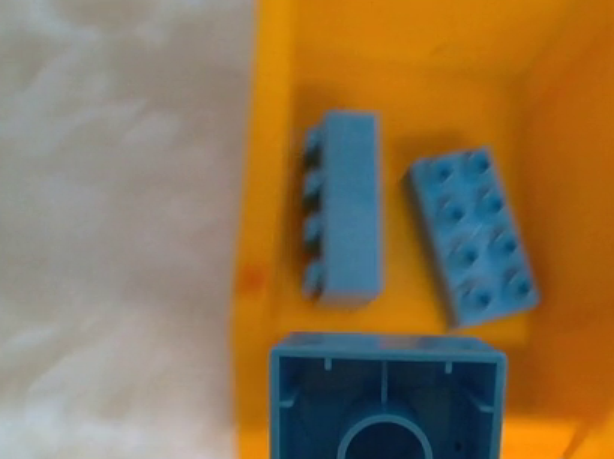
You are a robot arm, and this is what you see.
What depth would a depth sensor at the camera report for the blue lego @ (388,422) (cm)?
8.3cm
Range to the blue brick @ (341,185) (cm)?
19.8cm
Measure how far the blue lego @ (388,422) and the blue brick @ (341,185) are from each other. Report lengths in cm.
12.8cm
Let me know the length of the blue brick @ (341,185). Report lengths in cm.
6.6cm
